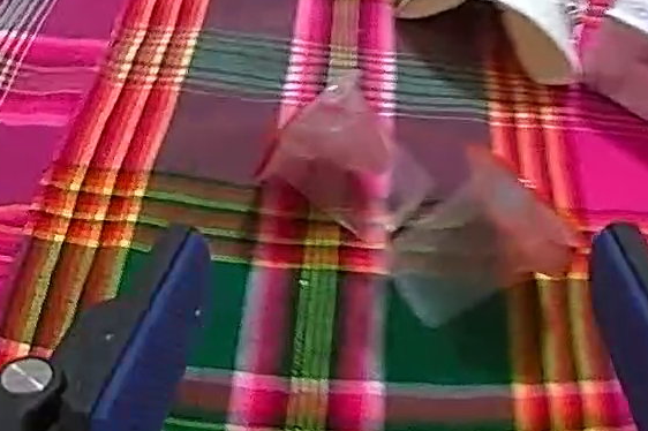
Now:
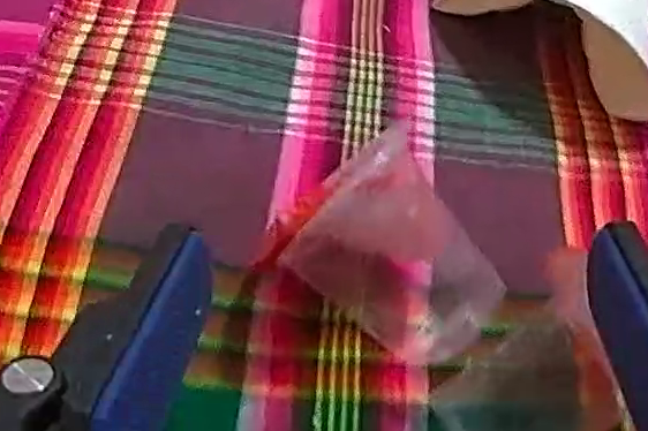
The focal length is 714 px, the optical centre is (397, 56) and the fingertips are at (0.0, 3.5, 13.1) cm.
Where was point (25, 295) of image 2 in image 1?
[101, 208]
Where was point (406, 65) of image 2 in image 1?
[375, 55]
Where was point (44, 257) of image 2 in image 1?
[114, 184]
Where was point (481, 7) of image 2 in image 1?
[429, 10]
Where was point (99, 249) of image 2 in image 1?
[153, 177]
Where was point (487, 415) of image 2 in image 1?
[432, 279]
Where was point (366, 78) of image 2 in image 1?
[344, 65]
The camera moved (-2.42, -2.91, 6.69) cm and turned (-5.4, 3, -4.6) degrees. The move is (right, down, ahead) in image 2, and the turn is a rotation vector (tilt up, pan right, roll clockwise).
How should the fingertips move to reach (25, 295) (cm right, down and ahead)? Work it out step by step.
Match in image 1: (101, 208)
Lens distortion: too large to triangulate
Depth: about 12.4 cm
Right of the camera: about -7.5 cm
Down from the camera: about 4.8 cm
From the fingertips = (right, down, depth) - fingertips = (-7.5, 4.8, 12.4) - (0.0, 3.5, 13.1) = (-7.5, 1.3, -0.7) cm
Between the fingers? no
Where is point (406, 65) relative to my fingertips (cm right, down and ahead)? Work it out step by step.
Match in image 1: (375, 55)
Lens distortion: small
With the camera's turn undone = (375, 55) rotated by (5.4, -3, 4.6) degrees = (340, -16)
Disparity in y = -16 - 65 = -81 px
Pixels from centre = -16 - 56 = -72 px
Depth = (focal length * move down - pixels from centre * move ahead) / disparity = (714 * (-2.91) - (-72) * 6.69) / (-81) = (-2077.74 - (-481.68)) / (-81) = -1596.06 / (-81) = 19.7 cm
Right of the camera = (x - centre x) * depth / focal length = (406 - 397) * 19.7 / 714 = 0.2 cm
Down from the camera = (y - centre y) * depth / focal length = (65 - 56) * 19.7 / 714 = 0.2 cm
From the fingertips = (right, down, depth) - fingertips = (0.2, 0.2, 19.7) - (0.0, 3.5, 13.1) = (0.2, -3.3, 6.6) cm
Between the fingers? no
